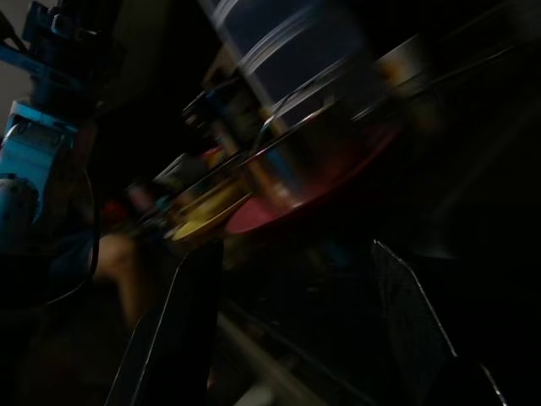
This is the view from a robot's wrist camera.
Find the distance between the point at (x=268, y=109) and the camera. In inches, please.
approximately 27.7 in
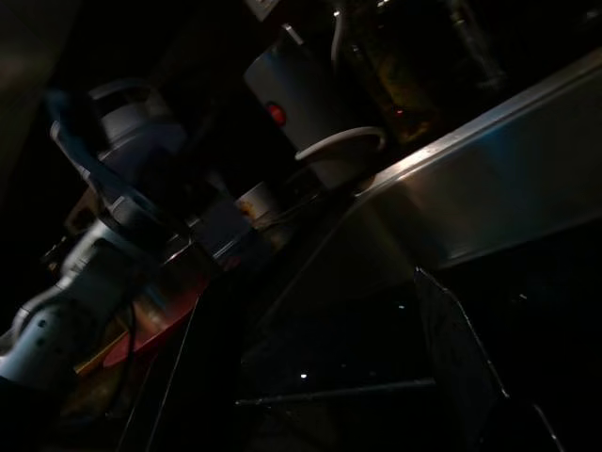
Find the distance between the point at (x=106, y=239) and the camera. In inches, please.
approximately 11.2 in
